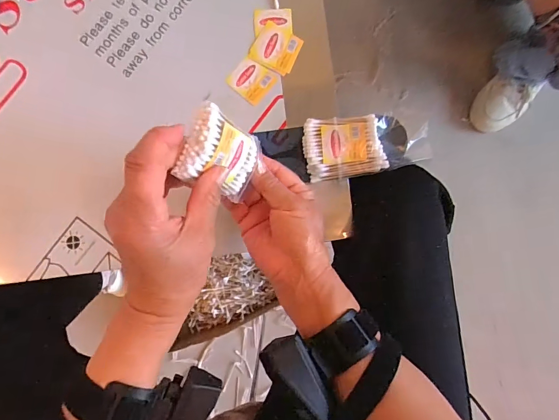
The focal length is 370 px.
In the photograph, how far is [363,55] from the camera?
2.844 ft

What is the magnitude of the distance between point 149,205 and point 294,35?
0.274 m

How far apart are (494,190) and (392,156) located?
2.072 feet

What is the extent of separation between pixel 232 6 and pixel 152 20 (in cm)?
8.8

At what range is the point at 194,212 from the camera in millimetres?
254

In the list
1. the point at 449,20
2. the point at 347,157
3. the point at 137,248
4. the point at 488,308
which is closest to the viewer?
the point at 137,248

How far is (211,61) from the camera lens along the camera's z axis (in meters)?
0.399

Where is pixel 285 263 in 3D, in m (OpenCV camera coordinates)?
(0.005, 0.045, 0.315)

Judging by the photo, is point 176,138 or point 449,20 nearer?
point 176,138

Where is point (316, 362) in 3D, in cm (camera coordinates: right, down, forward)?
(2.9, 11.9, 29.0)

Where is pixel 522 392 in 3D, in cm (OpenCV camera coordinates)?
(53.9, 40.4, 82.3)

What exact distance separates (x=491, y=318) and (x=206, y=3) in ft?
2.850

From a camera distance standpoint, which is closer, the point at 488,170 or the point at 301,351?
the point at 301,351

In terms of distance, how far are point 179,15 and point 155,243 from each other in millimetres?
291

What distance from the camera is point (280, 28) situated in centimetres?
39.9

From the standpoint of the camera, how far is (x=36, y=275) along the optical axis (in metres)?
0.383

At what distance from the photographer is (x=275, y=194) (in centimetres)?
32.1

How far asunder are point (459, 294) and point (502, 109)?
45.8 cm

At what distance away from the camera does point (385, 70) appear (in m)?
0.865

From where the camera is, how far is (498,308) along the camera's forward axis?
84.6 centimetres

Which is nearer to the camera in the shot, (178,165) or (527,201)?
(178,165)

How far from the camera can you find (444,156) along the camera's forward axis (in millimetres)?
925

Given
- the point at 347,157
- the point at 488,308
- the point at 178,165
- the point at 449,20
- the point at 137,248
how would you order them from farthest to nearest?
the point at 488,308, the point at 449,20, the point at 347,157, the point at 178,165, the point at 137,248
